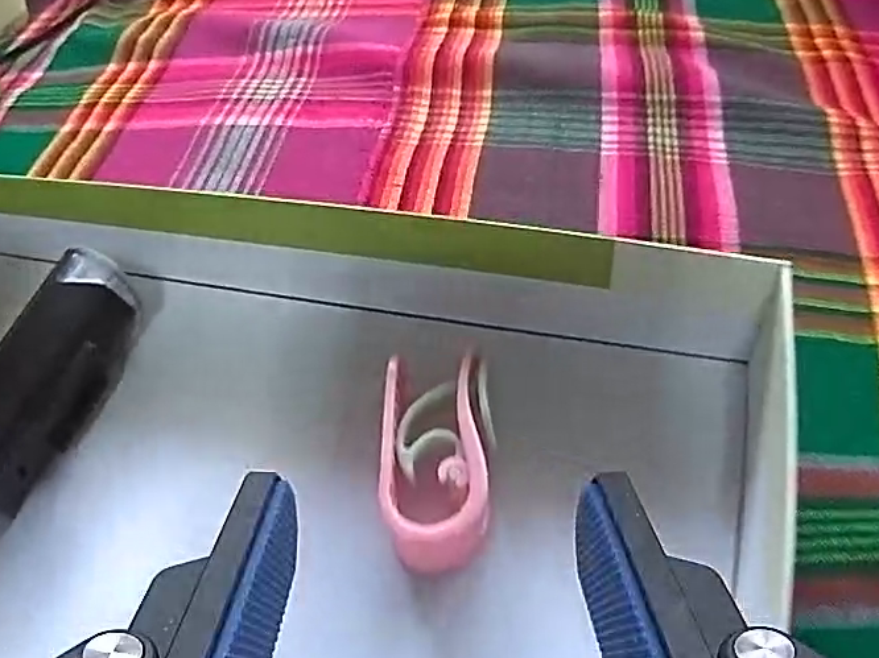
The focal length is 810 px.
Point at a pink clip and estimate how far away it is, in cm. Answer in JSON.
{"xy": [437, 524], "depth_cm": 15.2}
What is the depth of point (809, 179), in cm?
22.5
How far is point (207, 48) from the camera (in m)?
0.304
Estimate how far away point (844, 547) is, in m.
0.151
